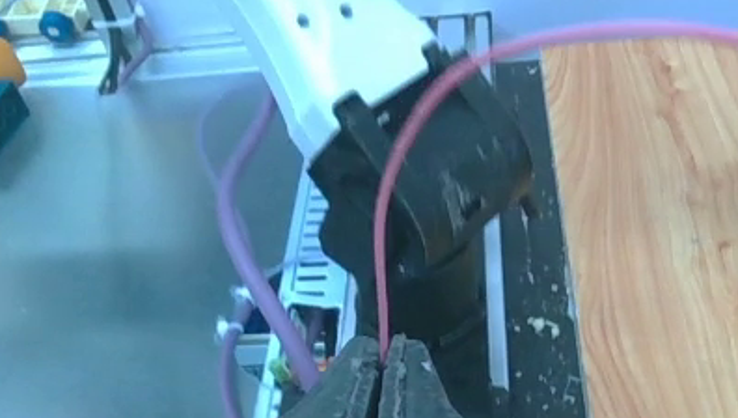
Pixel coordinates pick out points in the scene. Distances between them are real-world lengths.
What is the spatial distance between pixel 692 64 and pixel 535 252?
205 millimetres

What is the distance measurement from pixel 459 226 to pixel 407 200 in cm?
2.7

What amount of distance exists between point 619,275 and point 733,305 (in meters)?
0.061

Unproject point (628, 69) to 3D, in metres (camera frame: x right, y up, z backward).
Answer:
(0.188, 0.100, -0.575)

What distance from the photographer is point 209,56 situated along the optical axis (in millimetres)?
661

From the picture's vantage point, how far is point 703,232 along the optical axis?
0.453m

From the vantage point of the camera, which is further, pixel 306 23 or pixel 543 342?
pixel 543 342

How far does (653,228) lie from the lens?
461 millimetres

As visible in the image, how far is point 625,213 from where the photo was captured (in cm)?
47.3

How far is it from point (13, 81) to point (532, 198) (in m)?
0.415

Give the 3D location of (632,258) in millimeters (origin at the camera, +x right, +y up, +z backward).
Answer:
(150, -28, -447)

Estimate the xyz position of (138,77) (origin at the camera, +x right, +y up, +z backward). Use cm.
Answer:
(-18.3, 10.4, -65.5)

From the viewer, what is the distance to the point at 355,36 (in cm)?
32.8

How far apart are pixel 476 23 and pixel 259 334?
0.335m

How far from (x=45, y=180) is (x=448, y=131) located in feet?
1.174

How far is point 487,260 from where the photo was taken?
46.2 centimetres

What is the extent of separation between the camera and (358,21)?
0.330 meters

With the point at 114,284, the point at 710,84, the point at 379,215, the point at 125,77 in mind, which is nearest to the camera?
the point at 379,215

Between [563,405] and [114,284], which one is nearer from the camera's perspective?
[563,405]

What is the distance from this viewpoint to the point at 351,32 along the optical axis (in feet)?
1.074

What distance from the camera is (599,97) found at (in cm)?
55.9

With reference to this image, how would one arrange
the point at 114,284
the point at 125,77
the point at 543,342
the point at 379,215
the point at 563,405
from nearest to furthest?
1. the point at 379,215
2. the point at 563,405
3. the point at 543,342
4. the point at 114,284
5. the point at 125,77

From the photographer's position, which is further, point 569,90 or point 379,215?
point 569,90
